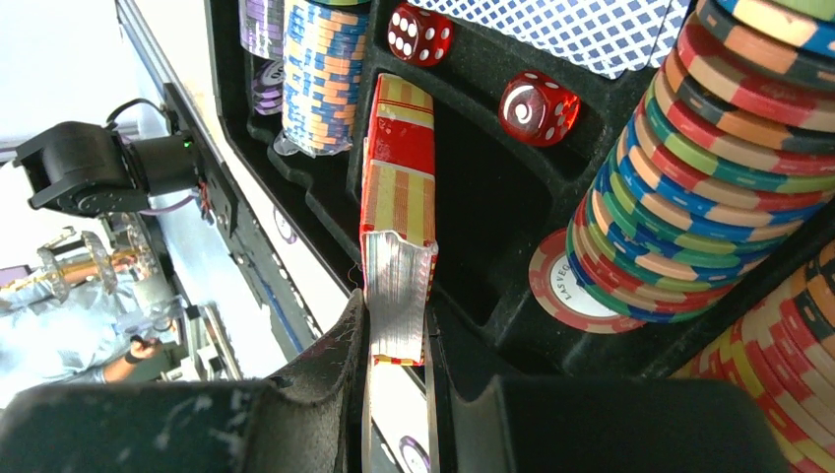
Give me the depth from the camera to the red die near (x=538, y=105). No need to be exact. 12 centimetres
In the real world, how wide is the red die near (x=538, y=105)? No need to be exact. 2 centimetres
